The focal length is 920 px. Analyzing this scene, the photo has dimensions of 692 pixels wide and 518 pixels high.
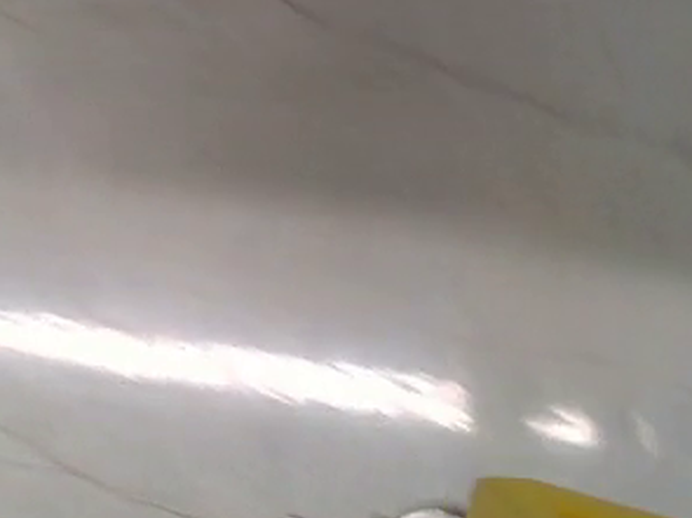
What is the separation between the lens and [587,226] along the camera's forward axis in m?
0.13

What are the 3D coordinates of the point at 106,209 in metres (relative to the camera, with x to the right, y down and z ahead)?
(-0.035, -0.007, 0.131)

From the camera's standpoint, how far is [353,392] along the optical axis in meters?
0.14

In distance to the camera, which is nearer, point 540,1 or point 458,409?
point 540,1

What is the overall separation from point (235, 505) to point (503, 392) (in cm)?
4.5

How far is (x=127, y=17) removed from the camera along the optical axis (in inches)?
4.75

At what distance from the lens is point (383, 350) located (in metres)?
0.14

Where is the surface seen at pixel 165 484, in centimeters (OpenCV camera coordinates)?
(-2.8, 3.6, 14.6)

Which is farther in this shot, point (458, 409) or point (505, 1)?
point (458, 409)

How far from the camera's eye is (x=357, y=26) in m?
0.12

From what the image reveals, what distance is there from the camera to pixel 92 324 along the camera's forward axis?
5.40 inches

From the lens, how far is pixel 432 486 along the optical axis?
14.3 cm

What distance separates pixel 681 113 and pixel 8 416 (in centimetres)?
10.7

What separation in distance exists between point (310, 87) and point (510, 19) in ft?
0.09

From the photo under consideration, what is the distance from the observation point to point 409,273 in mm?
131

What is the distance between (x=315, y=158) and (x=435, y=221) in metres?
0.02

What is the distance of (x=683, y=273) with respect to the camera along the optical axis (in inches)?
5.09

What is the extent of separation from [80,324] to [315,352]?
0.117ft

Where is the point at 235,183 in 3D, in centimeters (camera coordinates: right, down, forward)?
(-1.5, -1.0, 12.8)

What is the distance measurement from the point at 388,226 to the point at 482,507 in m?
0.04
